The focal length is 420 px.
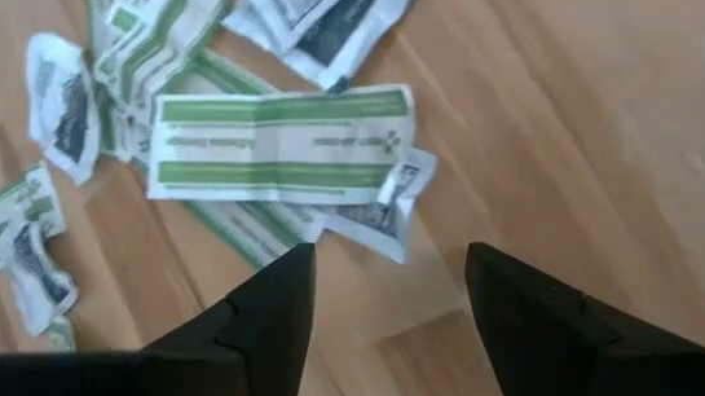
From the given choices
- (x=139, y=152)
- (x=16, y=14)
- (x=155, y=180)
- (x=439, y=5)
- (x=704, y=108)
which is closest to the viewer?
(x=704, y=108)

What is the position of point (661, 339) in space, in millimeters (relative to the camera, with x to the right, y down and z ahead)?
(44, 20, 59)

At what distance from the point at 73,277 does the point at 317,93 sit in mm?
147

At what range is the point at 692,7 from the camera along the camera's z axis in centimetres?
8.7

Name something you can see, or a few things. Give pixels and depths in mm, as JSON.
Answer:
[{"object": "green-striped strip", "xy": [278, 146], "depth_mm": 130}]

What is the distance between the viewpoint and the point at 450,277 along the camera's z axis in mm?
115

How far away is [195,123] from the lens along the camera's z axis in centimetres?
13.8

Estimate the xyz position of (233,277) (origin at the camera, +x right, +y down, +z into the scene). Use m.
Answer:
(-0.042, 0.028, 0.148)

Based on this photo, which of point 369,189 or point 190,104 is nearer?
point 369,189

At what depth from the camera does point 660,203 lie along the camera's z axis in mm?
93

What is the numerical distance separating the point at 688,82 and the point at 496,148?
0.042 metres

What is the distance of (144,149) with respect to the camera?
0.159 meters

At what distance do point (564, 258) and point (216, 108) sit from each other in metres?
0.112

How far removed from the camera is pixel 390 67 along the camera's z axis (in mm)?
117

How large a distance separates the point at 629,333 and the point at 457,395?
0.068m

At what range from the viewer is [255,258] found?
0.142 meters

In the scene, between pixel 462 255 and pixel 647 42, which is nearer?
pixel 647 42

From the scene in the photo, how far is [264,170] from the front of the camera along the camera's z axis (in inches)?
5.22
